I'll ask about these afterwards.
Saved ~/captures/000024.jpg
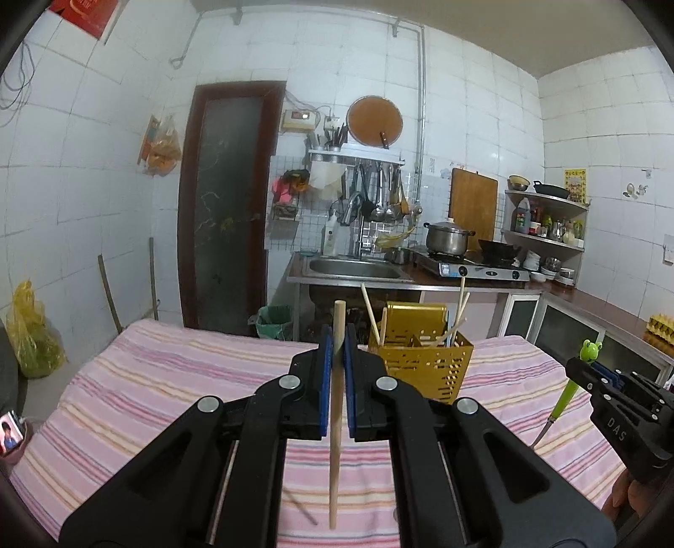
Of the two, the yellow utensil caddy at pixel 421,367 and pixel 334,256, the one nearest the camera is the yellow utensil caddy at pixel 421,367.
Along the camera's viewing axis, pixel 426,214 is 1.64 m out.
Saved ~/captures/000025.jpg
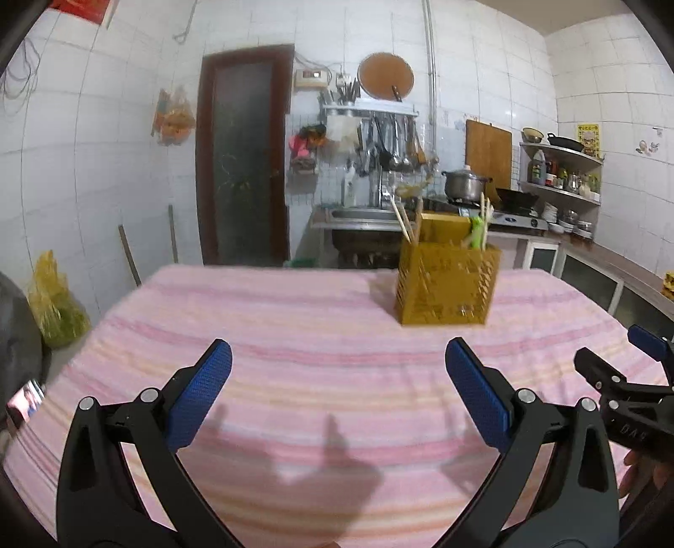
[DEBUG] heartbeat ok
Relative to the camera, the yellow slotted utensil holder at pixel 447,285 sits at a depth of 0.36 m.
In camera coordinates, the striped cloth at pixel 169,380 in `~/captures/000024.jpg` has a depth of 0.35 m.
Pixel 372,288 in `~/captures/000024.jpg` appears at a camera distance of 1.20 m.
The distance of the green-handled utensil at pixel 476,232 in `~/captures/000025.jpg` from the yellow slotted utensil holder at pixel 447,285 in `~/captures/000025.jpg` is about 0.12 m.
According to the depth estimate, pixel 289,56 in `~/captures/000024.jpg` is 1.31 m from the camera.
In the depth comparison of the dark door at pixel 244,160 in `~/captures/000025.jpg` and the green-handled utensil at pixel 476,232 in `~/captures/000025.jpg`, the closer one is the green-handled utensil.
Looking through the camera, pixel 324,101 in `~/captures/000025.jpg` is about 1.36 m away.
